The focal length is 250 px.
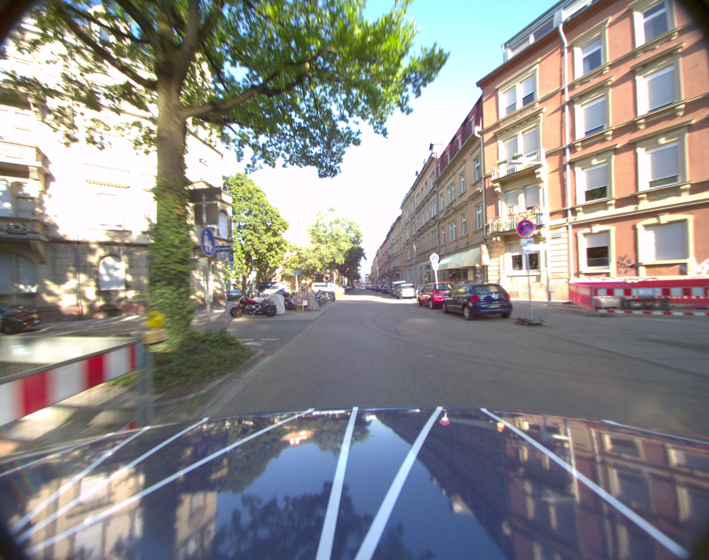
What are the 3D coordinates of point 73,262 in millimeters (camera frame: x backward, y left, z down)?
(-13927, 15780, -1110)

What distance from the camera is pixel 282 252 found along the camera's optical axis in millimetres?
31772

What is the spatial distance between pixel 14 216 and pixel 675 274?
31.8m

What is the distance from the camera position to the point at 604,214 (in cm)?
1268

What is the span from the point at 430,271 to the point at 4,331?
3266 centimetres

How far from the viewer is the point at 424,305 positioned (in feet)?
51.3

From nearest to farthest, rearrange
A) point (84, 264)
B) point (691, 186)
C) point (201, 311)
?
1. point (201, 311)
2. point (691, 186)
3. point (84, 264)

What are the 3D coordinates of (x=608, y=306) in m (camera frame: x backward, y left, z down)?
(-10.11, -10.26, 0.96)

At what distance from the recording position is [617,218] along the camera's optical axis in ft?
40.1

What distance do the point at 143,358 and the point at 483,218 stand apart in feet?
66.1

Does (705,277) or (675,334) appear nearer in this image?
(675,334)

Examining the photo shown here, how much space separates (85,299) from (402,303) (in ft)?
68.2

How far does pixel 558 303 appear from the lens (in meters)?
14.0

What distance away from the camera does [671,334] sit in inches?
260

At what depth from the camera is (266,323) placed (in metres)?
11.5

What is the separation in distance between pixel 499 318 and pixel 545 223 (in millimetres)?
8694

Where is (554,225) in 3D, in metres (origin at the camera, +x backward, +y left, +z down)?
(-14.30, -11.42, -3.31)

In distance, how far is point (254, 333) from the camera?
29.9 ft

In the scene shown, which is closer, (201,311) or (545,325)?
(201,311)

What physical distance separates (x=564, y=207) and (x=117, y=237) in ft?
85.8

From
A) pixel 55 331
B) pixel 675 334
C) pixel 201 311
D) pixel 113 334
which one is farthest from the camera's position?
pixel 55 331

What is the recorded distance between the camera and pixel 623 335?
22.3 feet
